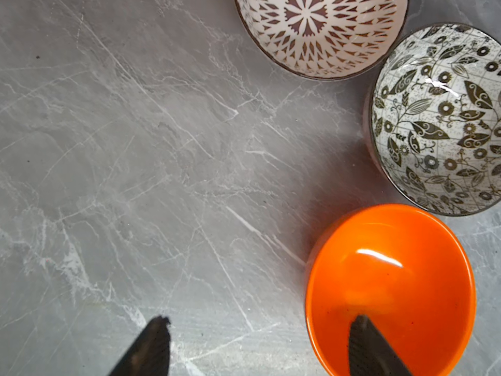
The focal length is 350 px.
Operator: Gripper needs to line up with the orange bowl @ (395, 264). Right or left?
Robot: right
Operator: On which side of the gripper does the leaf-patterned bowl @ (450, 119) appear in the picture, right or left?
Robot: right
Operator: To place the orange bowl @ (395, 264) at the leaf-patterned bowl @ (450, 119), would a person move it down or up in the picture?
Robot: up
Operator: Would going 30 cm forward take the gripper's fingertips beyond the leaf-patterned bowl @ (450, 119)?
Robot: yes
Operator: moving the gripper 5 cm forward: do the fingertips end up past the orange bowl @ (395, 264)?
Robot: no
